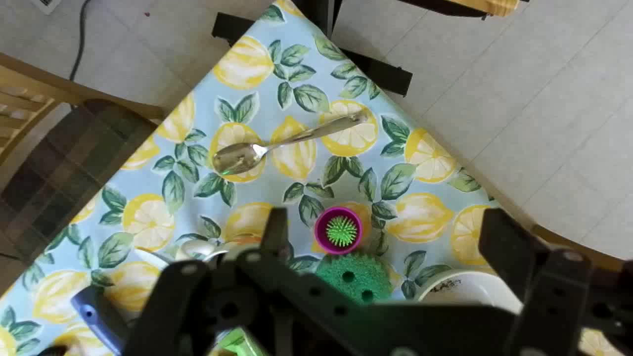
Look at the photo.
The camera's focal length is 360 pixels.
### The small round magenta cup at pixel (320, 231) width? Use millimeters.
About 60 mm.

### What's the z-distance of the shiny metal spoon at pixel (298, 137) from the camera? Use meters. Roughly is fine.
It's about 0.48 m away.

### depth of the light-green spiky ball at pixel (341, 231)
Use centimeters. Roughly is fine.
I'd estimate 46 cm.

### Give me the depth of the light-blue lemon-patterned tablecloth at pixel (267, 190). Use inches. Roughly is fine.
About 19 in.

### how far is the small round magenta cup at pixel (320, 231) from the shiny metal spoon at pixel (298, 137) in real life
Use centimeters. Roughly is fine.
About 13 cm, straight-line.

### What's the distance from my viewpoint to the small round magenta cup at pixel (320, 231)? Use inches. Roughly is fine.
Roughly 18 in.

